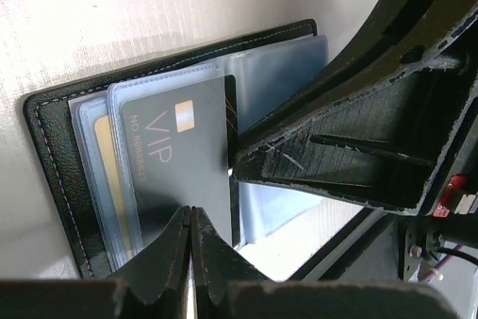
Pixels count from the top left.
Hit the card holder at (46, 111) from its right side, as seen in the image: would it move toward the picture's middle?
no
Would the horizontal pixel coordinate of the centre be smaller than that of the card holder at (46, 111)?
no
